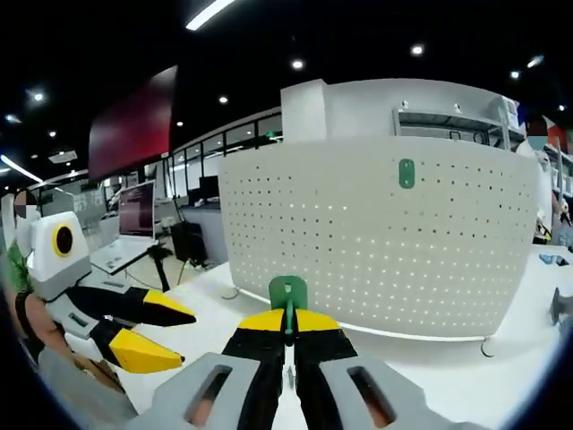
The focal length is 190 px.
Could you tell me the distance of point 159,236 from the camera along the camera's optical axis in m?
3.772

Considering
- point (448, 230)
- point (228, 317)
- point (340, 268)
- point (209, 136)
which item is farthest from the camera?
point (209, 136)

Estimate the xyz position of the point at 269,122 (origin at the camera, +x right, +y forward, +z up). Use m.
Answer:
(-0.403, 3.524, 2.053)

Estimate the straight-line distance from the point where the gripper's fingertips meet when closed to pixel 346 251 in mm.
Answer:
212

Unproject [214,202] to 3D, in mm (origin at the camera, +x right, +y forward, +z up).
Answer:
(-1112, 2649, 276)

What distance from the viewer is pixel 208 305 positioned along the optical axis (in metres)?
0.441

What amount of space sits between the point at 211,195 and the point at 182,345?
2.722m

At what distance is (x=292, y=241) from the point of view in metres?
0.377

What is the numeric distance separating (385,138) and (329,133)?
247.8 cm

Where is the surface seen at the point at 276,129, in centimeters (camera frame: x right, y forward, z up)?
(-26.6, 349.3, 185.4)

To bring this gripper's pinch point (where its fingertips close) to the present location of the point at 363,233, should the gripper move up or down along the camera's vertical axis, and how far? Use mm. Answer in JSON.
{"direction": "up", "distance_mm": 36}

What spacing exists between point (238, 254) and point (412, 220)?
406mm

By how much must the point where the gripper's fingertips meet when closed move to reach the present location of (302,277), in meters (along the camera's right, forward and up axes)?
(0.015, 0.257, -0.062)

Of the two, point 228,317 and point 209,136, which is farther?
point 209,136

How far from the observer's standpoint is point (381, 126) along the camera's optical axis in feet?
7.061

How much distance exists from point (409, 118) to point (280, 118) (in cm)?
250.2

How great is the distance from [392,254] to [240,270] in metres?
0.380

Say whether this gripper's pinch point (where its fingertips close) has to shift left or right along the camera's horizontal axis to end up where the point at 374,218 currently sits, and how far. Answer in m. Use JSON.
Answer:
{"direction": "right", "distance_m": 0.125}

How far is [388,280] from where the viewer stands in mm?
288

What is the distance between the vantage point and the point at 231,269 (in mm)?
514

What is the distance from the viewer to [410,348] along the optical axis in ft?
0.817

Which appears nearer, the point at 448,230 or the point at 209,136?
the point at 448,230

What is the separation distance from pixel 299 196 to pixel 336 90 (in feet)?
9.486

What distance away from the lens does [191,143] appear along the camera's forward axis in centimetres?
489.3

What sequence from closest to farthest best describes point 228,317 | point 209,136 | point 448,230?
point 448,230 → point 228,317 → point 209,136

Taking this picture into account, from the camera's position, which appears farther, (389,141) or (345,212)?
(345,212)

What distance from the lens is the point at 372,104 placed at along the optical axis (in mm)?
2125
